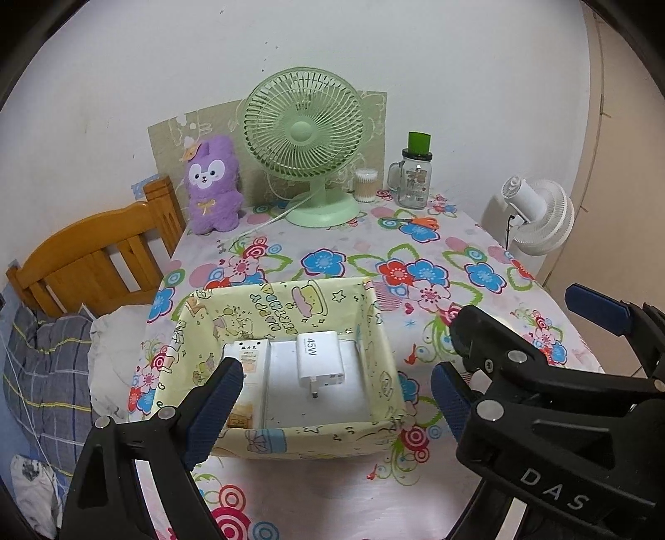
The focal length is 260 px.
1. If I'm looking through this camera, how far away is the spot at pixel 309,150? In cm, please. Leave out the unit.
38
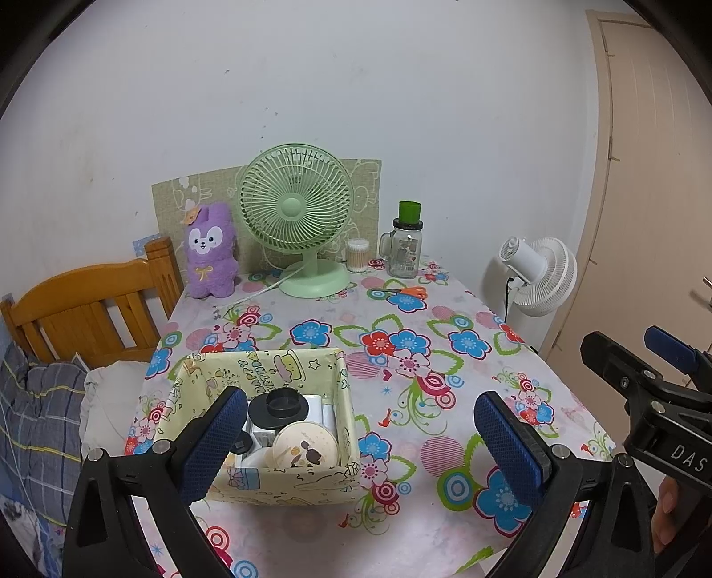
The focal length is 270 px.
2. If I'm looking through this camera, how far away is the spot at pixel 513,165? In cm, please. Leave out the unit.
72
